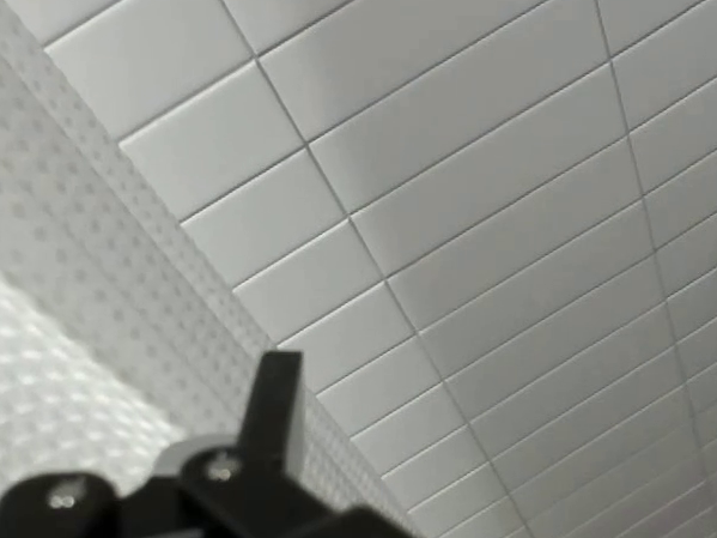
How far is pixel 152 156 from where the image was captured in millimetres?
592

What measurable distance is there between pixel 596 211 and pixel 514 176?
0.101m

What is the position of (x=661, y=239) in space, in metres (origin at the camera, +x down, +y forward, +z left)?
(-0.028, 0.810, -0.282)

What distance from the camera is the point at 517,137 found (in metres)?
0.680

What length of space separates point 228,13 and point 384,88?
0.123m

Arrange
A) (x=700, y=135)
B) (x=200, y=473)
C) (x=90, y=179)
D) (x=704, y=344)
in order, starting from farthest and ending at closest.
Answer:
(x=704, y=344)
(x=700, y=135)
(x=90, y=179)
(x=200, y=473)

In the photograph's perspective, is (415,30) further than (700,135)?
No

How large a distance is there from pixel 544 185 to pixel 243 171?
0.834ft

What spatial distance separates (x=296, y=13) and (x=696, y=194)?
0.423 metres

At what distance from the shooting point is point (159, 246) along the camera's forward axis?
372 millimetres

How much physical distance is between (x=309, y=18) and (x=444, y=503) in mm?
591

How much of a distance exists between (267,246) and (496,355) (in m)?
0.281

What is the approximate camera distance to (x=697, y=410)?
102.3cm

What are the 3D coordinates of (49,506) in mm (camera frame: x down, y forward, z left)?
(28, 103, 36)

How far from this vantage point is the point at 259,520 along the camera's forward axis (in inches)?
4.07

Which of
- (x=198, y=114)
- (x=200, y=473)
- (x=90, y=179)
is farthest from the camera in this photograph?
(x=198, y=114)

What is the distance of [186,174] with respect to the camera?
0.608m

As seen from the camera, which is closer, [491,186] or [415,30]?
[415,30]

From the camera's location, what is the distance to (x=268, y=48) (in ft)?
1.870

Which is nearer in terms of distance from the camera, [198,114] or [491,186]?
[198,114]

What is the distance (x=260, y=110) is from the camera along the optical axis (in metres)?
0.596

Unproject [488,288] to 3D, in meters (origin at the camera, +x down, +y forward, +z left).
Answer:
(0.017, 0.775, -0.116)

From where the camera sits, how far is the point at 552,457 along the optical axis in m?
0.981
